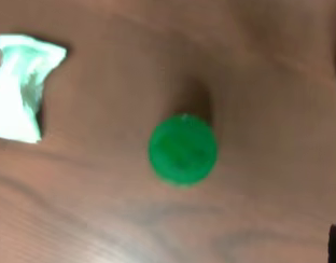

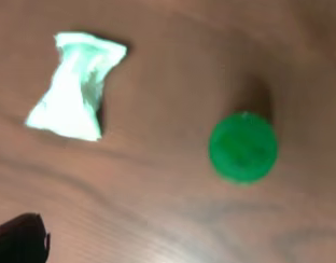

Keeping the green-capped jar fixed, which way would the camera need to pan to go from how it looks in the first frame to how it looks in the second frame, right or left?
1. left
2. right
1

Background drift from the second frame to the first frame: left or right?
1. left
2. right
1

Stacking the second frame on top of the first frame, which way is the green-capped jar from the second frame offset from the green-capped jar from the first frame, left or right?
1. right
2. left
1

